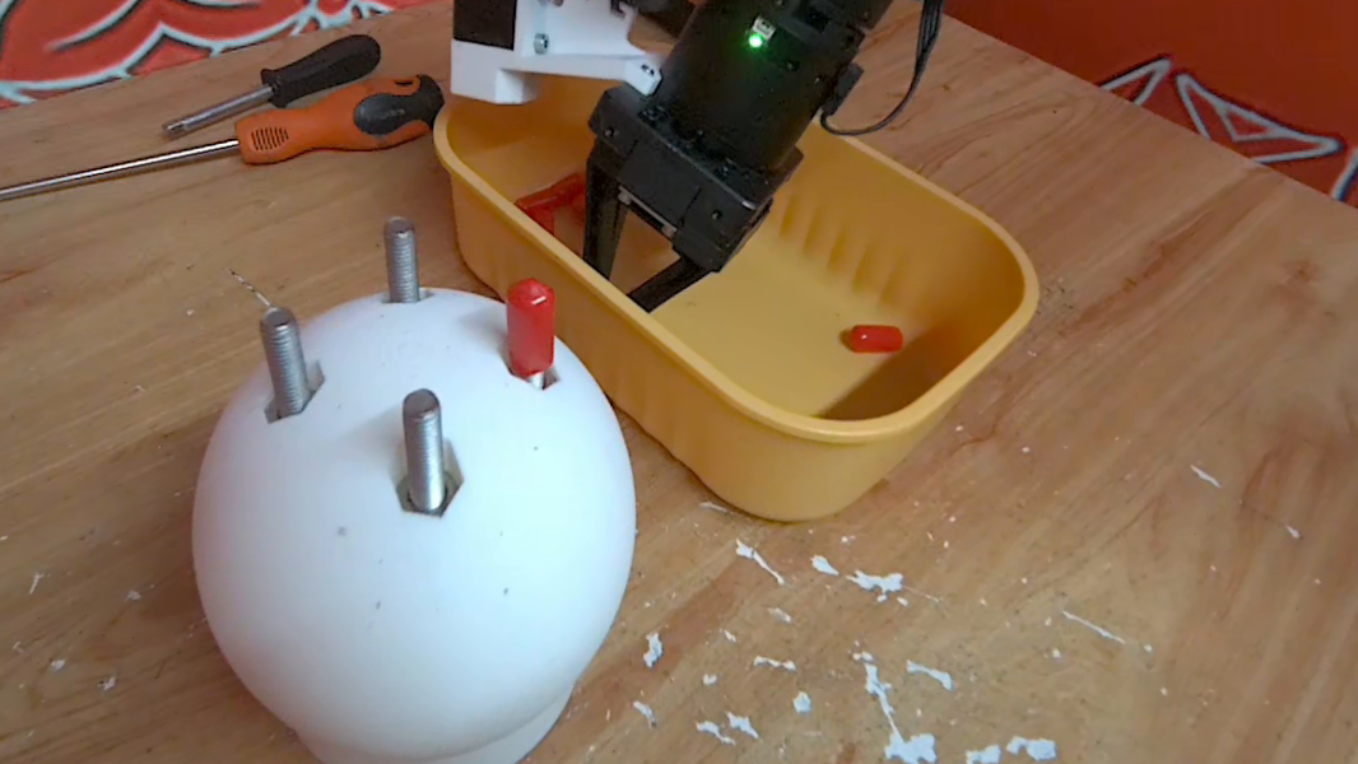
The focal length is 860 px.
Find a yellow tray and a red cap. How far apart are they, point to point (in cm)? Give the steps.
Yellow tray: pixel (857, 212), depth: about 40.2 cm
Red cap: pixel (526, 302), depth: about 19.7 cm
Gap across the image: about 15.0 cm
Depth gap = 40.2 - 19.7 = 20.5 cm
Distance = sqrt(gap across the image^2 + depth gap^2) = sqrt(15.0^2 + 20.5^2) = 25.4 cm
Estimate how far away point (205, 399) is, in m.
0.342
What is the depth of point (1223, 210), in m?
0.508
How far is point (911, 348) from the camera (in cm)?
39.0
